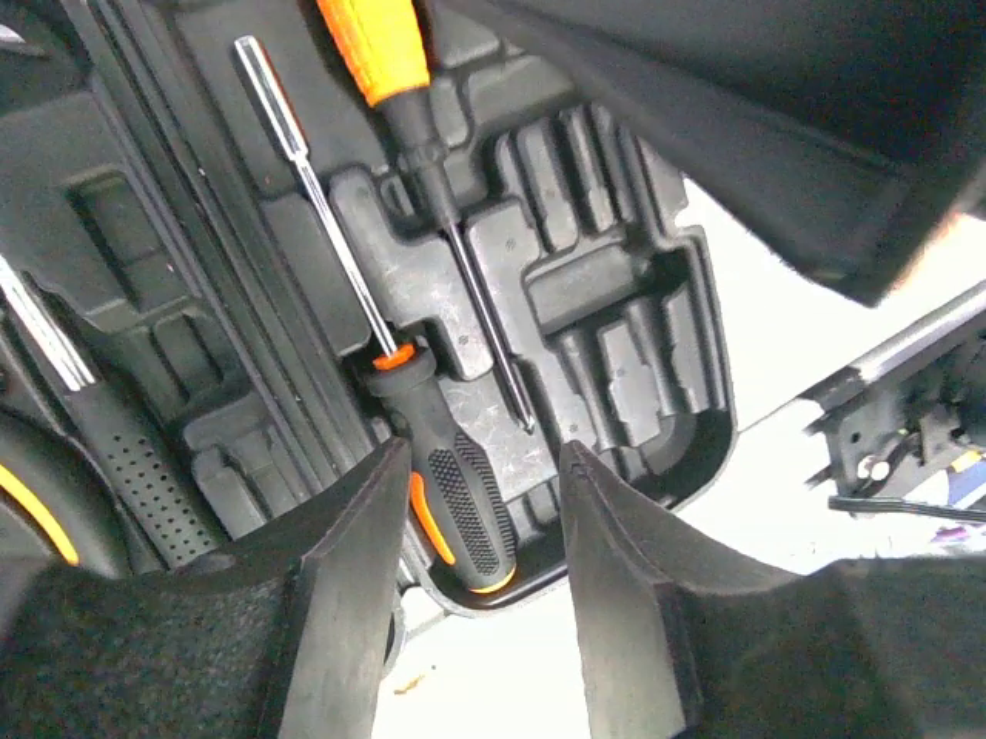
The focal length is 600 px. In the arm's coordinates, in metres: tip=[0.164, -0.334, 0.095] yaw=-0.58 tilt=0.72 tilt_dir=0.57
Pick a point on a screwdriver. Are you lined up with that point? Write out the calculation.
Screwdriver: at (456, 501)
Where the gripper would land if lowered straight down: (423, 394)
Error right in the image ≈ 0.010 m
Error up in the image ≈ -0.040 m
Image right, in the arm's axes = (cos(yaw), sin(yaw)) = (cos(-0.58), sin(-0.58)) = (0.836, -0.548)
Image up, in the arm's axes = (-sin(yaw), cos(yaw)) = (0.548, 0.836)
Move = error right * image right + error up * image up = 0.010 * (0.836, -0.548) + (-0.040) * (0.548, 0.836) = (-0.014, -0.039) m
Target = tip + move = (0.164, -0.334) + (-0.014, -0.039) = (0.150, -0.373) m
Length of the move = sqrt((-0.014)^2 + (-0.039)^2) = 0.041 m
Lined up (within 0.02 m)? 0.041 >= 0.02, so no
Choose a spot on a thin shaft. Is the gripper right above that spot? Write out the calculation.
Thin shaft: at (478, 291)
Where the gripper would land if lowered straight down: (423, 394)
Error right in the image ≈ 0.021 m
Error up in the image ≈ 0.034 m
Image right, in the arm's axes = (cos(yaw), sin(yaw)) = (cos(-0.58), sin(-0.58)) = (0.836, -0.548)
Image up, in the arm's axes = (-sin(yaw), cos(yaw)) = (0.548, 0.836)
Move = error right * image right + error up * image up = 0.021 * (0.836, -0.548) + 0.034 * (0.548, 0.836) = (0.036, 0.017) m
Target = tip + move = (0.164, -0.334) + (0.036, 0.017) = (0.200, -0.317) m
Length of the move = sqrt(0.036^2 + 0.017^2) = 0.040 m
Lined up (within 0.02 m)? 0.040 >= 0.02, so no
